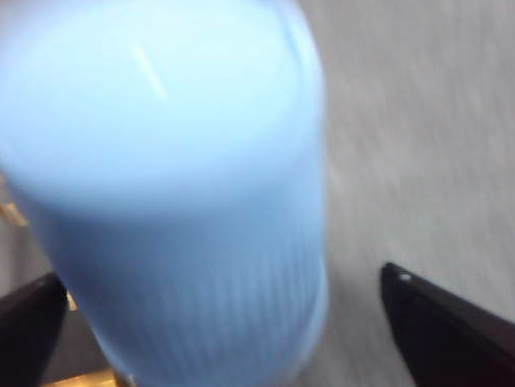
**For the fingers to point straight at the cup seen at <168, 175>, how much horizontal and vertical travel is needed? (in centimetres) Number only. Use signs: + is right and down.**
(-1.0, -4.6)

